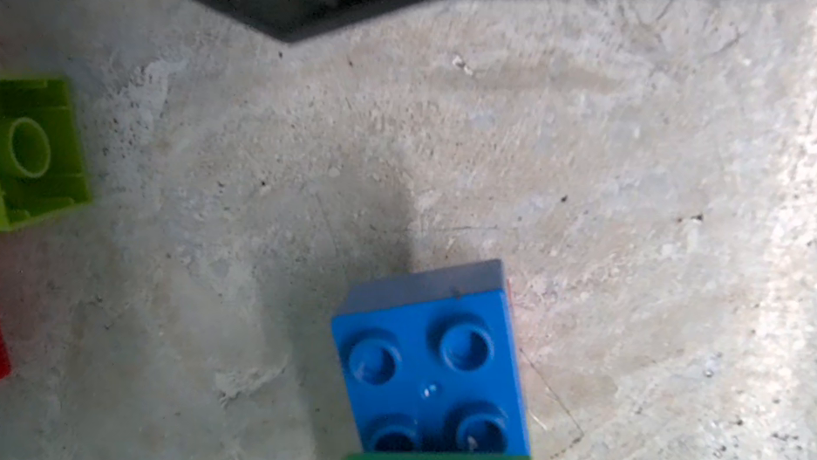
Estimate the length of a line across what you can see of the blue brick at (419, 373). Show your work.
True span ≈ 3.1 cm
Edges: (346, 385), (515, 358)
Apparent span = √((515 - 346)² + (385 - 358)²) = 171 px
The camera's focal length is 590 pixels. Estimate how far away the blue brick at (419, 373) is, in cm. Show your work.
Distance = focal length × true span / apparent span = 590 × 3.1 / 171 = 10.7 cm
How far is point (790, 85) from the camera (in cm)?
13.9
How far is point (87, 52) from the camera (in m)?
0.149
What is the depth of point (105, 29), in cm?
14.7
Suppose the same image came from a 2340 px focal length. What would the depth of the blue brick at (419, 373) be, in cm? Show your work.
Distance = focal length × true span / apparent span = 2340 × 3.1 / 171 = 42.4 cm
